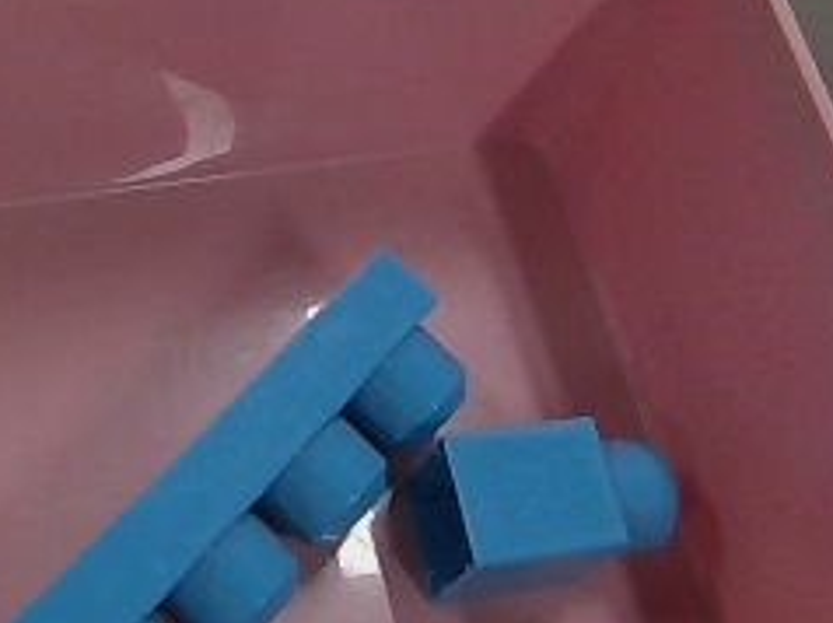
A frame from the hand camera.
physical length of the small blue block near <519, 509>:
2.4 inches.
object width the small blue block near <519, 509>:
1.5 inches.
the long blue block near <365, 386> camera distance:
14.7 inches.
